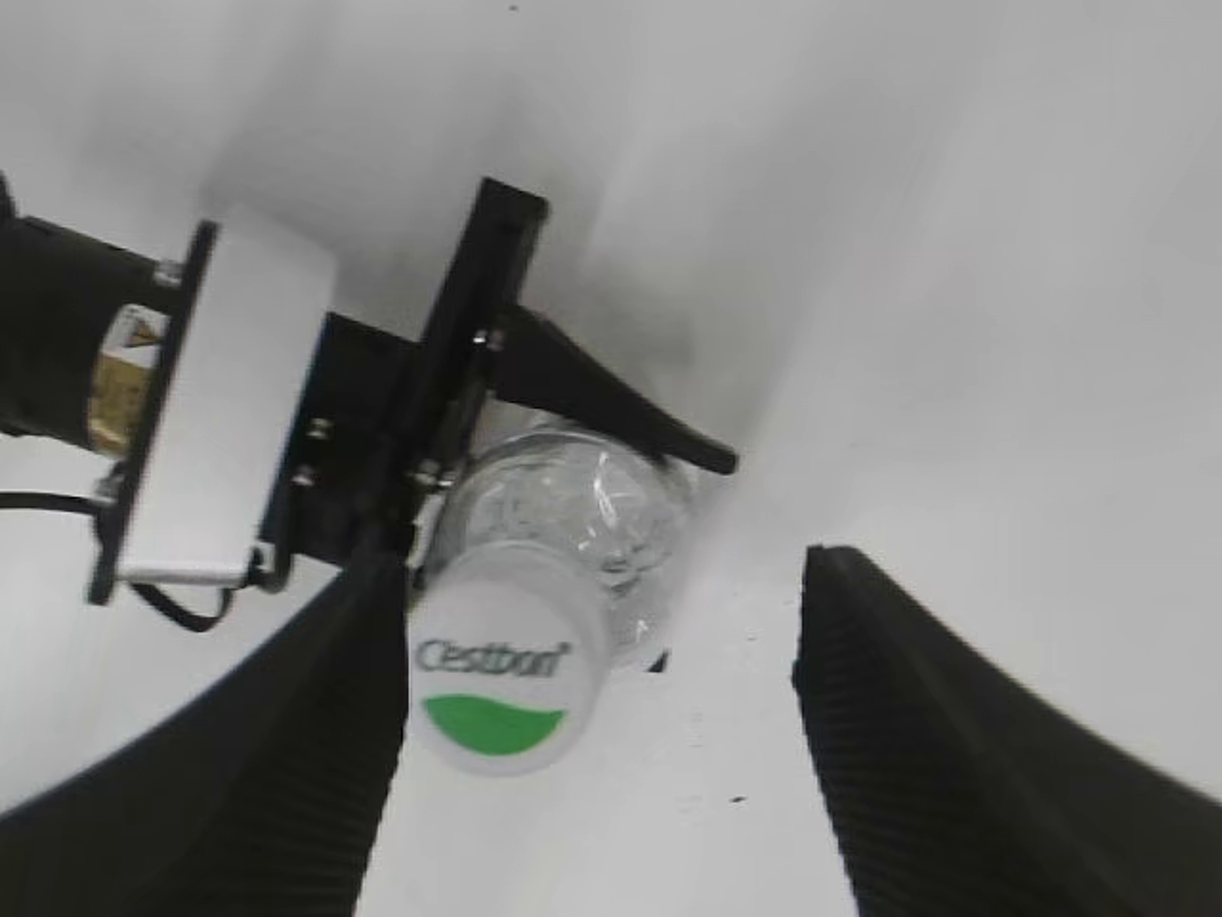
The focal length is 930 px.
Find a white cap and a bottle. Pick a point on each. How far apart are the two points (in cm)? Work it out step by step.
White cap: at (506, 635), depth ≈ 10.1 cm
Bottle: at (541, 602), depth ≈ 10.1 cm
Gap across the image ≈ 0.5 cm
Depth gap = 10.1 - 10.1 = 0.0 cm
Straight-line distance = √(gap across the image² + depth gap²) = √(0.5² + 0.0²) = 0.5 cm
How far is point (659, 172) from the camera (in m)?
0.212
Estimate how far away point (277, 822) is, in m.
0.077
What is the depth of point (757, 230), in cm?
20.8
